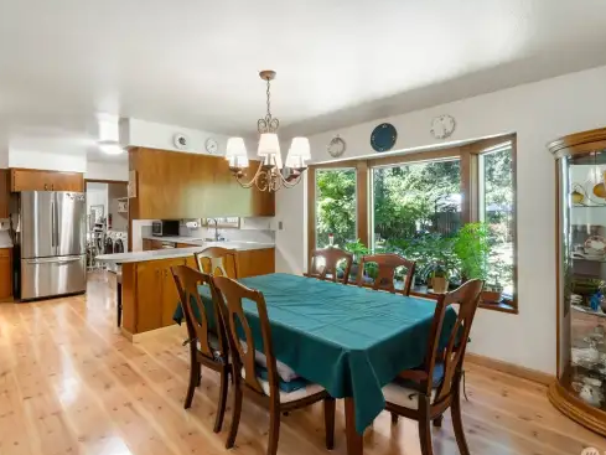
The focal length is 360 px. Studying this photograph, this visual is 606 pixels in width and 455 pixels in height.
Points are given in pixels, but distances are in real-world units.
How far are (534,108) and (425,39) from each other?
1.35 metres

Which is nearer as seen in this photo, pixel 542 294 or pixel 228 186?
pixel 542 294

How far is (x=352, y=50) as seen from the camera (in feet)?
7.28

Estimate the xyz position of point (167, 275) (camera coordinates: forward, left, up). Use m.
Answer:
(3.83, 1.49, -0.53)

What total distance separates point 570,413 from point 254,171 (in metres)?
3.95

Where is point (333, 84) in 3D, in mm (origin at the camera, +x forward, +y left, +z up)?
(2834, -238, 1142)

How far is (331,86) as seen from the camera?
2860 mm

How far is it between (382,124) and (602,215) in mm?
2031

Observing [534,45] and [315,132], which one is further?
[315,132]

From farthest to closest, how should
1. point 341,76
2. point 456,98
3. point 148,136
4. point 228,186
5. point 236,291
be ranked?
1. point 228,186
2. point 148,136
3. point 456,98
4. point 341,76
5. point 236,291

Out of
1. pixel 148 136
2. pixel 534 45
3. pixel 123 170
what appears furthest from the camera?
pixel 123 170

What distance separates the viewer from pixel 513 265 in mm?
3176

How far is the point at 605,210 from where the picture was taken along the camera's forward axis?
7.97 ft

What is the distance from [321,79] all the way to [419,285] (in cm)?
239

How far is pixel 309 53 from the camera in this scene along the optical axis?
2258 millimetres

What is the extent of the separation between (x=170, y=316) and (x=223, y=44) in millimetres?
2945

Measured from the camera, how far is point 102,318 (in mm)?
4349

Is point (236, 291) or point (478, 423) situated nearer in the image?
point (236, 291)

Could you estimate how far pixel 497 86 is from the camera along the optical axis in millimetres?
2940

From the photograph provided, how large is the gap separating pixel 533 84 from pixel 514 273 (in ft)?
4.97

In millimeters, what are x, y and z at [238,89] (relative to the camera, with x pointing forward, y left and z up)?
(2865, 539, 1137)

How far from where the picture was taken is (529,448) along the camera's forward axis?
2183mm

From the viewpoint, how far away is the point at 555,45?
224 cm
